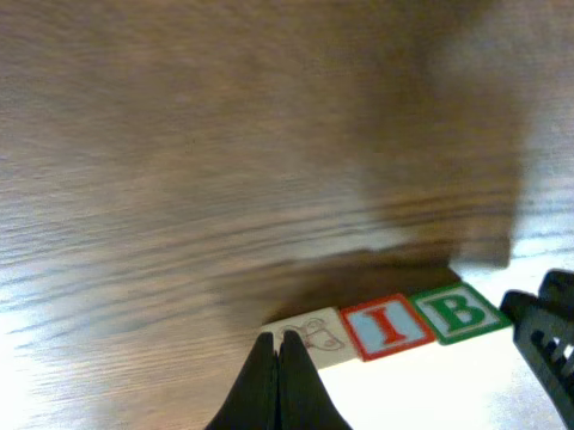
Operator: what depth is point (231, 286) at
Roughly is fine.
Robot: Approx. 15 cm.
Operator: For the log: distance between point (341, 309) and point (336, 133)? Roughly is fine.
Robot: Approx. 7 cm.
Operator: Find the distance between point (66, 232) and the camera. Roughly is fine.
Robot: Approx. 13 cm.
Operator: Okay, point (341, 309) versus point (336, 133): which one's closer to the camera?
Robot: Point (336, 133).
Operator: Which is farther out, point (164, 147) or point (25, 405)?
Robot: Point (25, 405).
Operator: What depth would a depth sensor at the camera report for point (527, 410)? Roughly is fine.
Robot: Approx. 22 cm.
